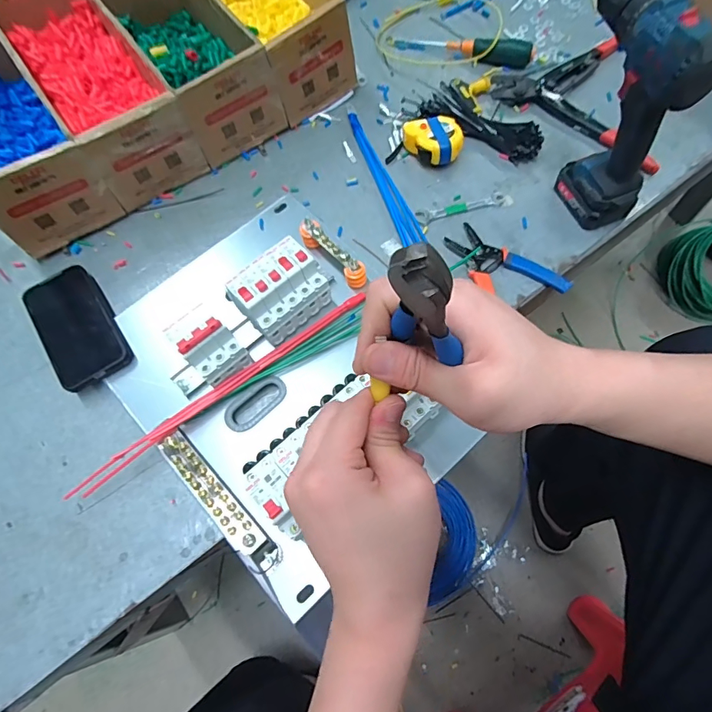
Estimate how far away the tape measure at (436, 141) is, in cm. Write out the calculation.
Edge pixels: (401, 140), (464, 140)
Actual span across the line of sight ≈ 8.6 cm
Span in pixels = 464 - 401 = 63 px
Focal length ≈ 440 px
Depth = focal length · actual span / span in pixels = 440 · 8.6 / 63 = 60.1 cm
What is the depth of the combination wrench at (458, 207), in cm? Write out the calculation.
Edge pixels: (417, 219), (510, 196)
Actual span across the line of sight ≈ 12.9 cm
Span in pixels = √((510 - 417)² + (219 - 196)²) = 96 px
Depth = focal length · actual span / span in pixels = 440 · 12.9 / 96 = 59.1 cm
